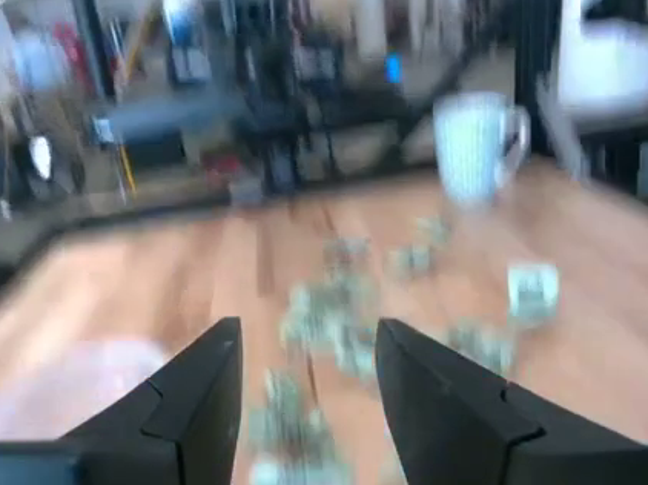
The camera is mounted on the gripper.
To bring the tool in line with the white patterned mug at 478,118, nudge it right.
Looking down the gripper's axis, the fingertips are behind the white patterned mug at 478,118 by 38.6 cm.
